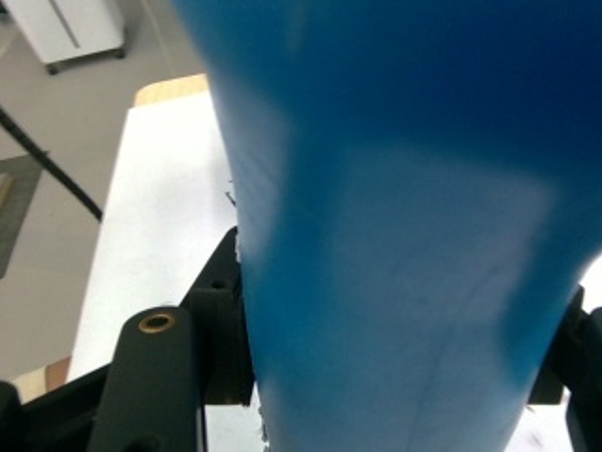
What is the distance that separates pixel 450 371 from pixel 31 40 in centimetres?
120.0

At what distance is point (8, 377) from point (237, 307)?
633mm

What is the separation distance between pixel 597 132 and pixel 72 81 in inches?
47.99

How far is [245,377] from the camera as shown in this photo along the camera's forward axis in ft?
0.269

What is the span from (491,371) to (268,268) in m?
0.040

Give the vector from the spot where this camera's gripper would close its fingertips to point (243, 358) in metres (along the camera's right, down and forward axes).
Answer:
(-0.027, 0.019, -0.031)

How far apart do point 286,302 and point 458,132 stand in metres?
0.036

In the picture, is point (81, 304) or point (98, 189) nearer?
point (81, 304)

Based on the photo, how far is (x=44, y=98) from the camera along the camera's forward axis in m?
1.008

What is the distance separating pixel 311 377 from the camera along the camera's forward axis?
0.228ft

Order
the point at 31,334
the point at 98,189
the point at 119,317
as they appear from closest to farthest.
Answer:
the point at 119,317, the point at 31,334, the point at 98,189

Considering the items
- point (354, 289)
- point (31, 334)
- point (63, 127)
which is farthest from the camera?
point (63, 127)

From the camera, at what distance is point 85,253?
689 mm

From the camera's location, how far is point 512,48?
3.4 centimetres

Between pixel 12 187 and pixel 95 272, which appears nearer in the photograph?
pixel 95 272

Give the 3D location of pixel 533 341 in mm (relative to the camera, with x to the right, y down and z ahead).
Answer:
(38, 19, 64)

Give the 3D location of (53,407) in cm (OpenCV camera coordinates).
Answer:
(-3.8, 2.8, 6.5)

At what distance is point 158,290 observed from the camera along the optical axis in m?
0.305

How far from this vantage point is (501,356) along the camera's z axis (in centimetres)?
6.3

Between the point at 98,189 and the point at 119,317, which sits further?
the point at 98,189

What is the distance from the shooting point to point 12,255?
0.707 metres

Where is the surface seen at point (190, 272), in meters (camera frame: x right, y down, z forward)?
(-0.081, 0.034, 0.311)

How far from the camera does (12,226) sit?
74.9 centimetres

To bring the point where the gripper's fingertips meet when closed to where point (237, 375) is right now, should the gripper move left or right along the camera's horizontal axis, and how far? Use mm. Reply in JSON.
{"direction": "left", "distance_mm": 28}

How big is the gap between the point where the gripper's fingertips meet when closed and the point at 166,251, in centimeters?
24.9

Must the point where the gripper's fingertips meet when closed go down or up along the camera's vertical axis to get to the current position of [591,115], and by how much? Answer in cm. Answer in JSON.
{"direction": "up", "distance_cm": 1.7}

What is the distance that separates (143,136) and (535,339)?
0.447m
